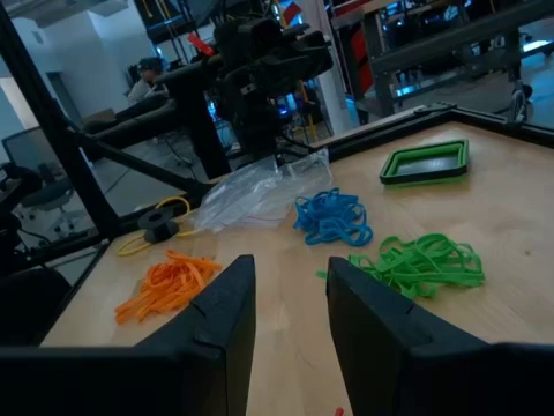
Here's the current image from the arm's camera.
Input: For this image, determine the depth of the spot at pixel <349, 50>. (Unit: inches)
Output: In this image, the depth of the spot at pixel <349, 50> is roughly 116.7 in.
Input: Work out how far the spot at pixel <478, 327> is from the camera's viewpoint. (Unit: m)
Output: Seen from the camera, the spot at pixel <478, 327> lies at a depth of 0.289 m.
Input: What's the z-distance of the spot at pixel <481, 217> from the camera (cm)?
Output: The spot at pixel <481, 217> sits 41.3 cm from the camera.
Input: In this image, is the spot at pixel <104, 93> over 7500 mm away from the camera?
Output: Nope.
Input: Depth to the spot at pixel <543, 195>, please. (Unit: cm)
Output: In this image, the depth of the spot at pixel <543, 195> is roughly 41.4 cm.
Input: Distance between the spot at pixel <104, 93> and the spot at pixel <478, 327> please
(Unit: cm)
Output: The vector from the spot at pixel <104, 93> to the spot at pixel <478, 327> has a length of 521.0 cm.
